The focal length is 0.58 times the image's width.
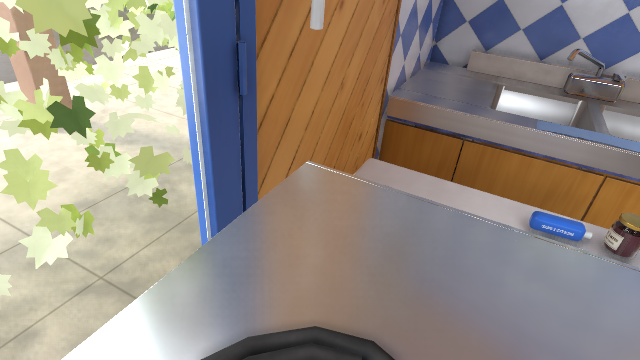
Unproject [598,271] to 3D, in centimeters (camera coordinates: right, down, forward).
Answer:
(24.3, 8.0, 33.0)

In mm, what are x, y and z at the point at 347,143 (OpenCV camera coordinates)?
(86, -114, 1184)

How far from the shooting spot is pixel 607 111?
59.48 inches

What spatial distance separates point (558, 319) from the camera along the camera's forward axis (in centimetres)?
28.2

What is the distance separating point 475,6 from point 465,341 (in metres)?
1.817

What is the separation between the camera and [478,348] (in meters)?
0.255

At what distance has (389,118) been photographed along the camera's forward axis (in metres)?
1.544

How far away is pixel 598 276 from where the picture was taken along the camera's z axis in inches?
12.78

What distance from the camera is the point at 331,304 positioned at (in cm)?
27.7

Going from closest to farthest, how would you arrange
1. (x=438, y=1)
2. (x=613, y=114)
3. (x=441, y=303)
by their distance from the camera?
(x=441, y=303) → (x=613, y=114) → (x=438, y=1)

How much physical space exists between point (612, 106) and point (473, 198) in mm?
912

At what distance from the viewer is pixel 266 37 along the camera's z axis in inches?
25.43

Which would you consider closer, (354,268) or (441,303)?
(441,303)

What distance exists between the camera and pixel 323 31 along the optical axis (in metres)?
0.820

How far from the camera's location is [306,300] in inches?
10.98

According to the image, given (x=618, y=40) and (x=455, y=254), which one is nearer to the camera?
(x=455, y=254)

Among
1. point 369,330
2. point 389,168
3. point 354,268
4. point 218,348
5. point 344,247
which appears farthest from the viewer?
point 389,168

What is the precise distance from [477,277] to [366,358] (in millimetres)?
133

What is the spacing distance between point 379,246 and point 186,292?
0.536 ft

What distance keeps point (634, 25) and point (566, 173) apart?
0.770 meters

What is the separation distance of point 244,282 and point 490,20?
183.4 cm

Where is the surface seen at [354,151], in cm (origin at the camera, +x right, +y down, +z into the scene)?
(11.6, -9.6, 127.2)

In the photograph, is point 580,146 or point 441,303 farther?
point 580,146
